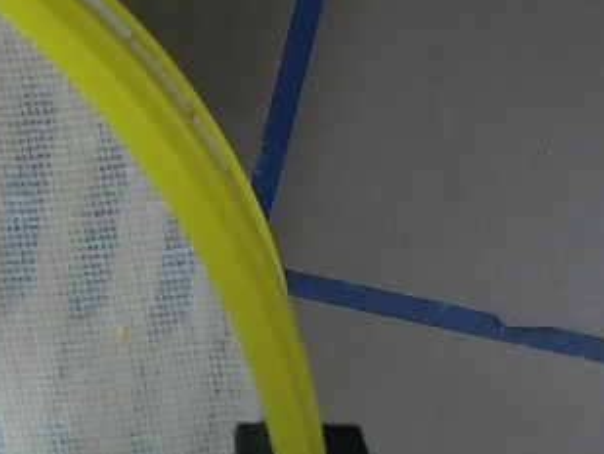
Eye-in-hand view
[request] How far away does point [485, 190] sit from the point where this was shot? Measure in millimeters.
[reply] about 355 millimeters
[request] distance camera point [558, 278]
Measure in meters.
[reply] about 0.37 meters
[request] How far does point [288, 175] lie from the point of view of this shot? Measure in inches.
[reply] about 13 inches
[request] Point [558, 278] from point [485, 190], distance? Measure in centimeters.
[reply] about 5 centimeters
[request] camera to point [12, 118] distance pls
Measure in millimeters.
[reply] about 194 millimeters
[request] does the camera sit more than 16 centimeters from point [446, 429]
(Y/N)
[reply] Y
